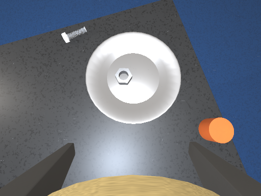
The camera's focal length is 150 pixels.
Can you measure the plate at pixel column 145, row 83 to the surface at column 209, row 50?
Answer: 110.6 cm
Looking at this photo, what's the depth of the nut at pixel column 121, row 72?
Answer: 39.0 cm
Order the surface at column 221, row 135 and the bolt at pixel column 73, row 34 by distance to the camera: which is closest?
Answer: the surface at column 221, row 135
Is the plate at pixel column 145, row 83 further away from the camera than the cylinder at pixel column 216, row 129?
Answer: yep
the depth at the surface at column 85, row 61?
Answer: 41.2 cm
